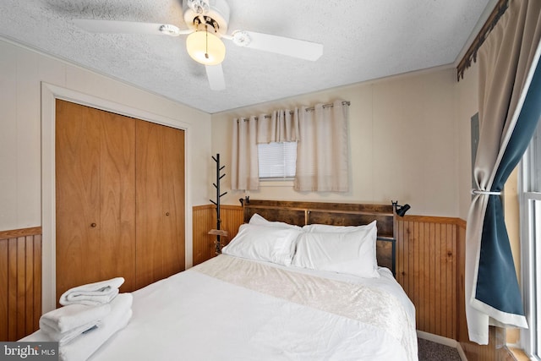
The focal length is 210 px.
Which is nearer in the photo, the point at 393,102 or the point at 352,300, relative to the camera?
the point at 352,300

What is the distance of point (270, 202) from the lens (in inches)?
108

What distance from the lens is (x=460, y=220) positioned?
1.79 meters

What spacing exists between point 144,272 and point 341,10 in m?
3.02

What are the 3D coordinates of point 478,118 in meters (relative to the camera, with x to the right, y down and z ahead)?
(1.31, -0.39, 1.31)

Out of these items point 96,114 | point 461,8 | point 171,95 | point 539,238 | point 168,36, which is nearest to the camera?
point 539,238

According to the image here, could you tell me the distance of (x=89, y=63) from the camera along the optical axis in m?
1.87

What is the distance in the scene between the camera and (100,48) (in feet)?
5.42

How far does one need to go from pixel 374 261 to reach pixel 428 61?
1.79 metres

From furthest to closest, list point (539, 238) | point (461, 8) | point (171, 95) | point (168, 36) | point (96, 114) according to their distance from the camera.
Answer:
point (171, 95), point (96, 114), point (168, 36), point (461, 8), point (539, 238)

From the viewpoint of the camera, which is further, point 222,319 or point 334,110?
point 334,110

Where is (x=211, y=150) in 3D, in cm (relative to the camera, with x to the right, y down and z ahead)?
(-91, -47, 326)

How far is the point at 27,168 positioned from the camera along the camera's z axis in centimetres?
162

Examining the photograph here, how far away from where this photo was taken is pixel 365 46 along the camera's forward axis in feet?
5.23

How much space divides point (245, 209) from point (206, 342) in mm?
1849

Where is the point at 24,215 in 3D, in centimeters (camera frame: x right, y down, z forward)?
(-188, 27, 161)

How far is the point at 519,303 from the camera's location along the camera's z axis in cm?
98

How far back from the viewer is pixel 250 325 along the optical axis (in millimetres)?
1143

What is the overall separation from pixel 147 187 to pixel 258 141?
56.9 inches

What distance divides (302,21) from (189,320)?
76.4 inches

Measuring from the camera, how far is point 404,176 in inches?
80.8

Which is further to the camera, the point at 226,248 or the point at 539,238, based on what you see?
the point at 226,248

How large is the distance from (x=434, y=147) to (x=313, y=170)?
1162 mm
